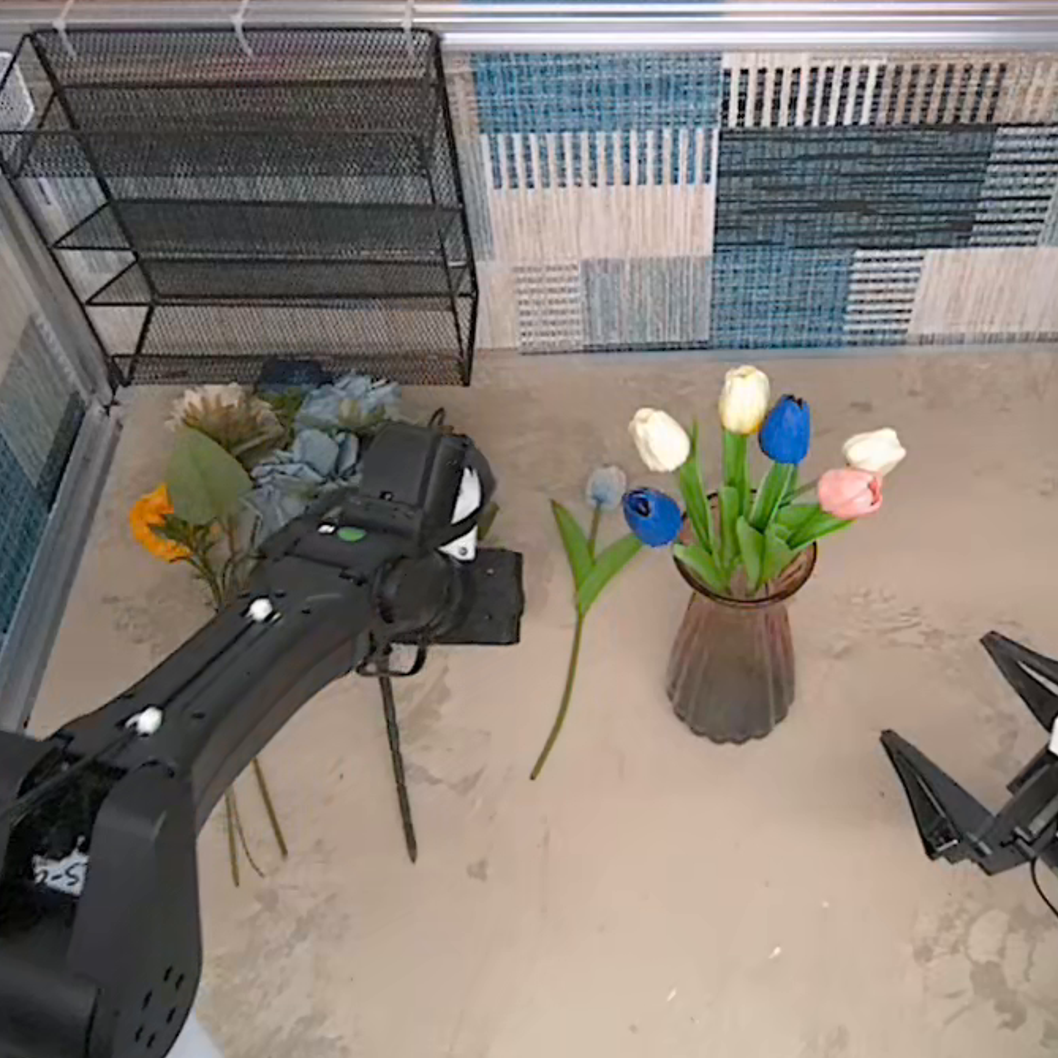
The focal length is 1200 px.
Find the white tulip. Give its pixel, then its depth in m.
(875, 449), 0.839 m
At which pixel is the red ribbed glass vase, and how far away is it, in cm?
(729, 679), 92.6 cm
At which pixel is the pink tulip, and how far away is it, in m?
(843, 494), 0.742 m
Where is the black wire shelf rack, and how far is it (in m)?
(204, 195), 1.120 m
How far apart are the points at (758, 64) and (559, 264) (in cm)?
28.3
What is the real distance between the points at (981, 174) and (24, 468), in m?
0.945
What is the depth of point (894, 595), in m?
1.054
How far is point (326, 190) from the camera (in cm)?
112.6
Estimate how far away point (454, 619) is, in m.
0.804
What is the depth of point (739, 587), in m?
0.868
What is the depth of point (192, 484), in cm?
107.7
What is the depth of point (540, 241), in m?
1.176
